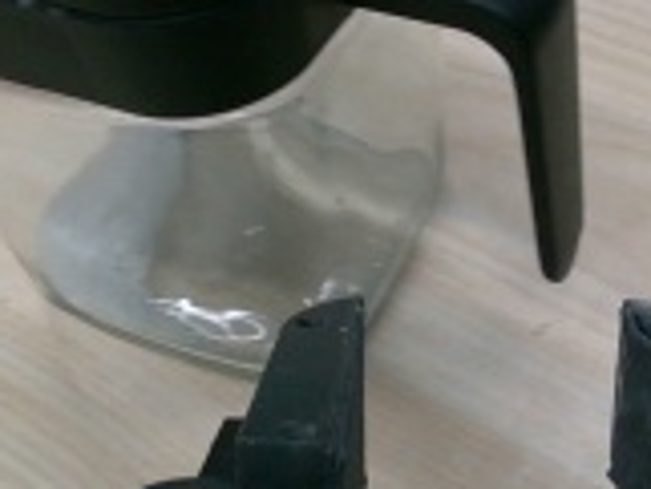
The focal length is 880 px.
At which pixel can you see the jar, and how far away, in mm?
(208, 90), 112 mm

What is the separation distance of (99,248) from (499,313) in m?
0.087

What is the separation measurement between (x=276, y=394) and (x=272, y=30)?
49mm

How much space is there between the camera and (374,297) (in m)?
0.177

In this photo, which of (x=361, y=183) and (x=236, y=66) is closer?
(x=236, y=66)

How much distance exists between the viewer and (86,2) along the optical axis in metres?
0.104

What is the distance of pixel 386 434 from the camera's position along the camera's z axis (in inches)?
6.15

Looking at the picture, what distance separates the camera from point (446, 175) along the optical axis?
19.6cm

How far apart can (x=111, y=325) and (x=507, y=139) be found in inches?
3.78

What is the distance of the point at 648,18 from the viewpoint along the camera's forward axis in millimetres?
223

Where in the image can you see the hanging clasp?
(543, 90)

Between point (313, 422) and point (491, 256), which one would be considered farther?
point (491, 256)

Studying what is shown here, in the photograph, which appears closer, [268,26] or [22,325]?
[268,26]

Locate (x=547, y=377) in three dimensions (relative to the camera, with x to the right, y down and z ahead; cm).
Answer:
(4.2, 2.5, 15.9)

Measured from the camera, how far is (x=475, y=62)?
0.722 feet

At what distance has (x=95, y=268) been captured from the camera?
0.192 m

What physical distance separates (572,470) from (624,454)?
5.5 centimetres

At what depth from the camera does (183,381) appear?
170mm

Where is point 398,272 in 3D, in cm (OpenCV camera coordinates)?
(1.5, 0.6, 18.0)
